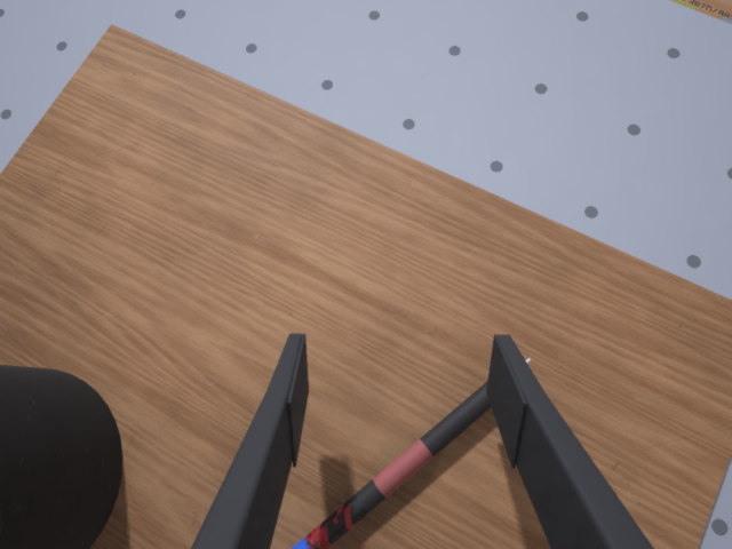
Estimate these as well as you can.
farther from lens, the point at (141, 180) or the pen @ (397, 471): point at (141, 180)
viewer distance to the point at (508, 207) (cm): 19
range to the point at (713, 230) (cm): 18
